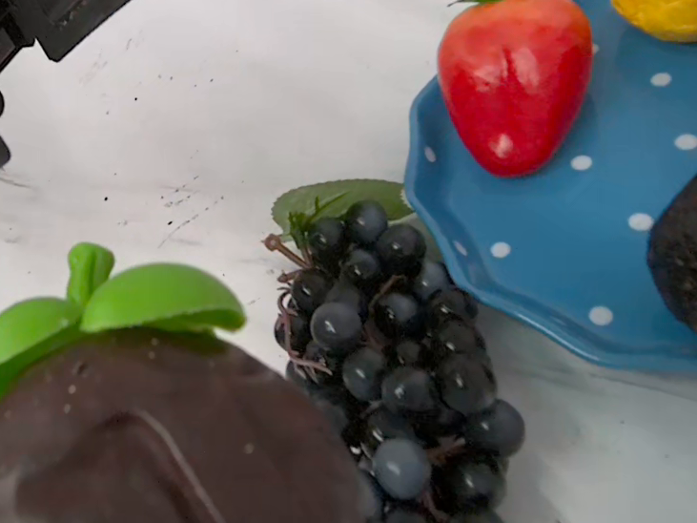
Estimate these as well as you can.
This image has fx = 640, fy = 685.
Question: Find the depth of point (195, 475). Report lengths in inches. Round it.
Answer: around 3in

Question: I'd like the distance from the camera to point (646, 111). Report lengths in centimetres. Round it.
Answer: around 31cm

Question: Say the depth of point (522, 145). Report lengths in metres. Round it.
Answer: around 0.30m

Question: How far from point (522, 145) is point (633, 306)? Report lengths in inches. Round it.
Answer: around 3in

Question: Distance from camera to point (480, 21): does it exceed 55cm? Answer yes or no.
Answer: no

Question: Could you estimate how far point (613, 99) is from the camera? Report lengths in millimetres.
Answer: around 320mm

